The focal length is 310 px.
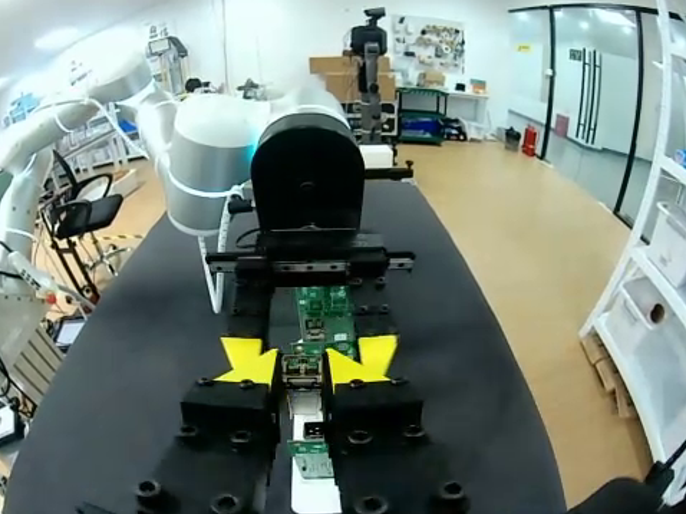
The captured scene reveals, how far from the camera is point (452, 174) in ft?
9.353

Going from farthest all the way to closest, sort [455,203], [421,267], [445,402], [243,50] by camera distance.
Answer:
[243,50] > [455,203] > [421,267] > [445,402]

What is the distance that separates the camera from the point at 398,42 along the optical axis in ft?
10.845

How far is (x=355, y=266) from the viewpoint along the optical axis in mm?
189

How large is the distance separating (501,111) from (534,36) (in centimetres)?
140.1

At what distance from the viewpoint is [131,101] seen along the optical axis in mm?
392

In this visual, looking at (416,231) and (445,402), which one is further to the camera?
(416,231)

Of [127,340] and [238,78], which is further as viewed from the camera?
[238,78]

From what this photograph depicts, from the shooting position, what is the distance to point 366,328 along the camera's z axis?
16.1 centimetres

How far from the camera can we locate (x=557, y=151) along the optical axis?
3.289 metres

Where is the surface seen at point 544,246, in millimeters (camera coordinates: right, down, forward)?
(1462, -61, 1845)

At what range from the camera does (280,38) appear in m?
3.076

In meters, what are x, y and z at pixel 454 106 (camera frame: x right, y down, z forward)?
(1.684, -2.174, 3.879)

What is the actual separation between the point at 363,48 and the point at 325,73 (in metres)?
1.260

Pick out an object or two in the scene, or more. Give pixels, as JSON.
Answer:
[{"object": "module", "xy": [302, 368]}]

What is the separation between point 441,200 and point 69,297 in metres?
2.896

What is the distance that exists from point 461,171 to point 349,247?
3118mm

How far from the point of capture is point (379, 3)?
9.629 ft
